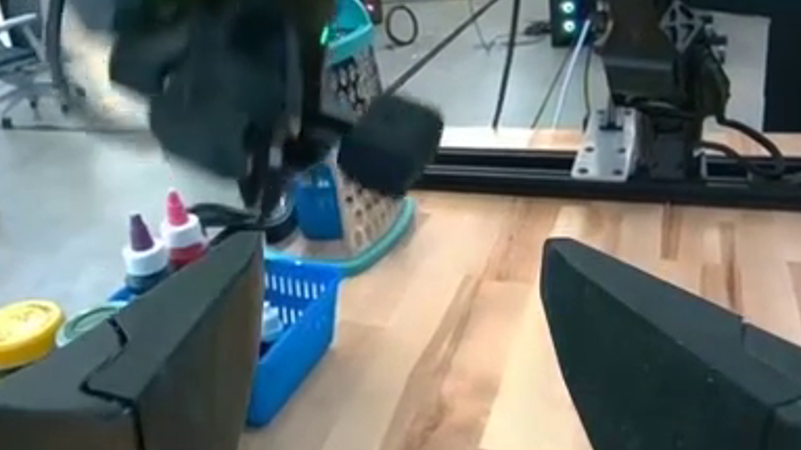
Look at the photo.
(1) In gripper-forward terms, how far away is the small bottle at 180,229 from the tips (millimeters)? Number only.
Solution: 337
(2) Which way is the small bottle at 180,229 from the gripper, left or right?
Solution: left
